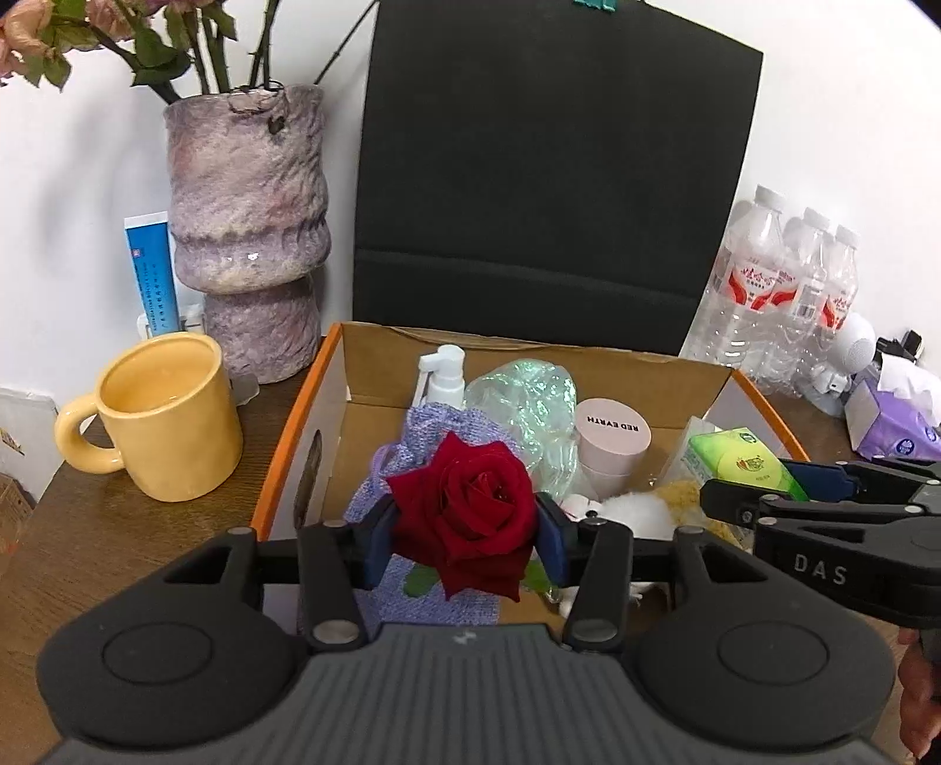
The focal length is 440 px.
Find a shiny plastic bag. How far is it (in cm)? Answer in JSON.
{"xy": [530, 401], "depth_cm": 23.8}
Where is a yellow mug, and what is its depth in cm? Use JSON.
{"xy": [165, 412], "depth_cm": 20.5}
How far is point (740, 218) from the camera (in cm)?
35.1
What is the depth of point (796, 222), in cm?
35.0
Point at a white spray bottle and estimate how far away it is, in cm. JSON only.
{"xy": [441, 368], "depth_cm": 23.1}
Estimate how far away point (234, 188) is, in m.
0.235
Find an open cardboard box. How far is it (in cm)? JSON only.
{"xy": [589, 365], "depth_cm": 32.0}
